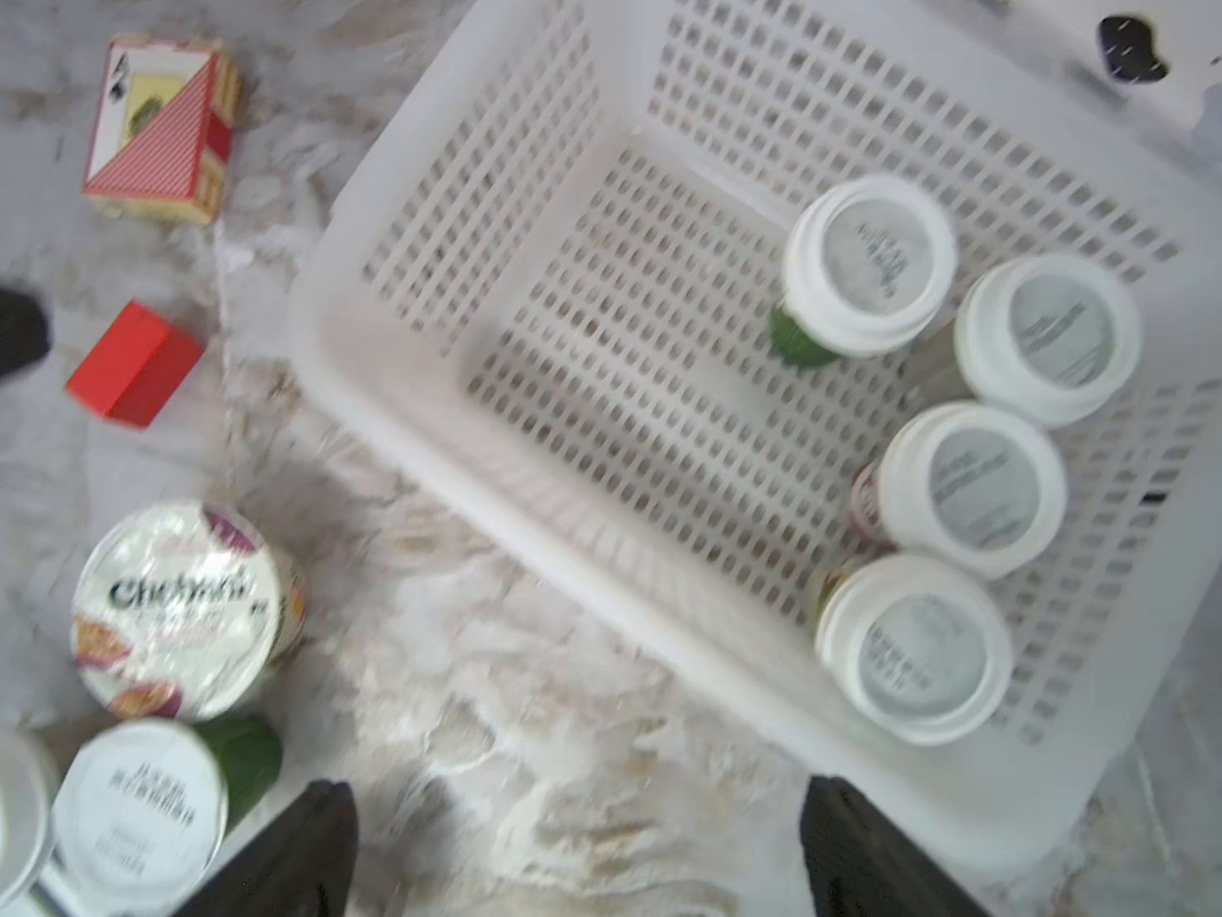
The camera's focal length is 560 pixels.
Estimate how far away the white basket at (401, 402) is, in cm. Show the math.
Real span ≈ 34.7 cm
Edge pixels: (434, 60), (1203, 595)
Span in pixels = √((1203 − 434)² + (595 − 60)²) = 937 px
Distance from the camera = focal length × real span ÷ span in pixels = 560 × 34.7 ÷ 937 = 20.7 cm
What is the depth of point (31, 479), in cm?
32.0
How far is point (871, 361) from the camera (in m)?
0.314
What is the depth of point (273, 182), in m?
0.341
